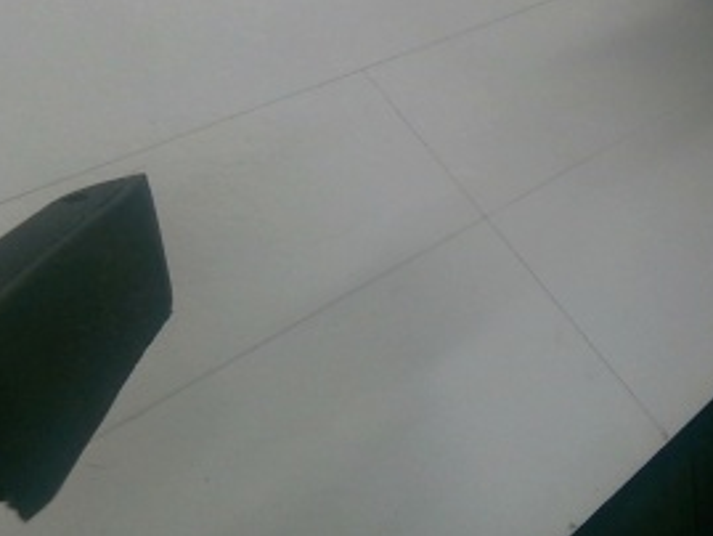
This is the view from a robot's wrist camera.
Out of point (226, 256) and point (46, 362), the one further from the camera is point (226, 256).
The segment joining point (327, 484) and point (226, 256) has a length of 8.7 centimetres.
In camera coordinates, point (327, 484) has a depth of 18.3 centimetres.
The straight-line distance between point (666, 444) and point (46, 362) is 20.4 centimetres.
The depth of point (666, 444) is 19.9 centimetres.
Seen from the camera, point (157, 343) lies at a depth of 19.8 centimetres.
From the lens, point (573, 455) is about 19.4 centimetres away.
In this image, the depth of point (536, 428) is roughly 19.7 centimetres.
